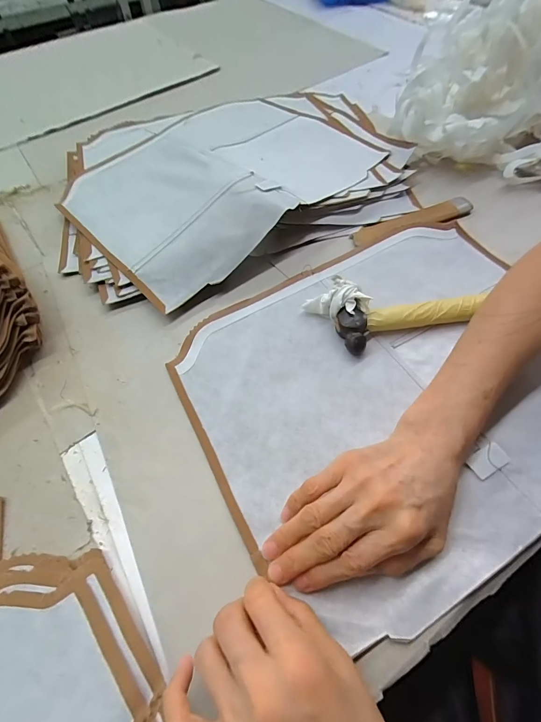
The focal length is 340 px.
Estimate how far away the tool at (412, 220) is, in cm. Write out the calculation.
Edges: (353, 241), (471, 203)
True size across the view ≈ 16.5 cm
Size in the image = √((471 - 353)² + (241 - 203)²) = 124 px
Distance = focal length × true size / size in the image = 340 × 16.5 / 124 = 45.2 cm
